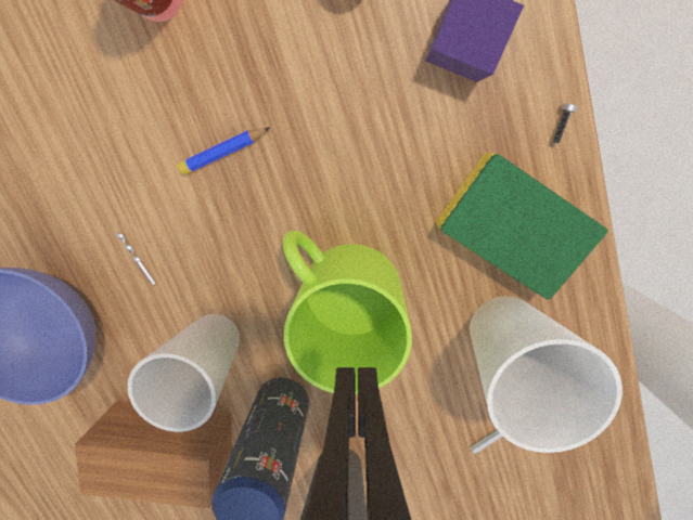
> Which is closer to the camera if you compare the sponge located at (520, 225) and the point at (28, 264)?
The sponge located at (520, 225) is the nearer one.
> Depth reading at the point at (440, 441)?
42.6 cm from the camera.
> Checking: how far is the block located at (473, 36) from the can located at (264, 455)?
About 33.1 cm, straight-line.
